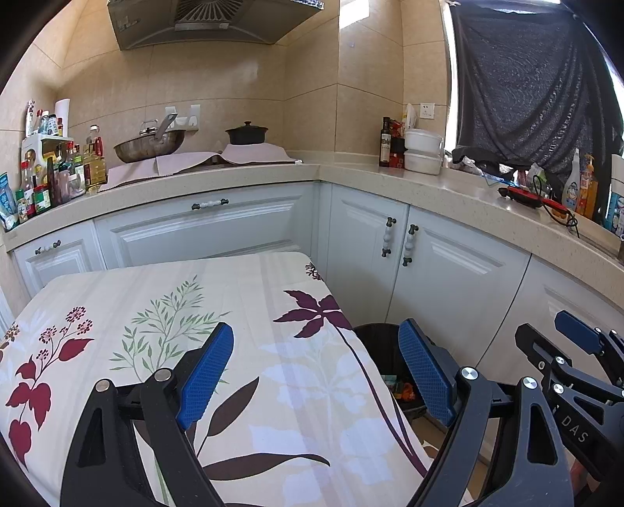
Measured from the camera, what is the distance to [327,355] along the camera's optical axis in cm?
28.1

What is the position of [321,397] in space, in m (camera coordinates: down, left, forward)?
(0.145, -0.006, 0.225)

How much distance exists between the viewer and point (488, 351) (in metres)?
0.45

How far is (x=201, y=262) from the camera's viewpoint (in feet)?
1.61

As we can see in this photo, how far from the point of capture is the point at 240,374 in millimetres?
246

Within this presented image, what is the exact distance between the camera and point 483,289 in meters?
0.45

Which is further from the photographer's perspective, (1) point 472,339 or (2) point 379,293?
(2) point 379,293

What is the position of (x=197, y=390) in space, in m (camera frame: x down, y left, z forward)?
(0.048, 0.044, 0.072)

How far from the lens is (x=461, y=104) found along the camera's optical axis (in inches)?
32.37

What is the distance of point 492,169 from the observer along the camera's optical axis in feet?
2.40

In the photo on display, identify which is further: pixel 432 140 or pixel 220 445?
pixel 432 140

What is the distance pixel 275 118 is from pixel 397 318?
119.5 centimetres

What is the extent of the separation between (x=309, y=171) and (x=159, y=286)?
2.052 feet

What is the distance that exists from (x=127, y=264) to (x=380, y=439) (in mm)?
785

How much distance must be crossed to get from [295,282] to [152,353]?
0.27m

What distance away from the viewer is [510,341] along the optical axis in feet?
1.30

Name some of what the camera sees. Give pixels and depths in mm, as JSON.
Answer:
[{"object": "cream floral tablecloth", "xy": [163, 311], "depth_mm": 330}]

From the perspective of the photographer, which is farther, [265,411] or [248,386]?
[248,386]
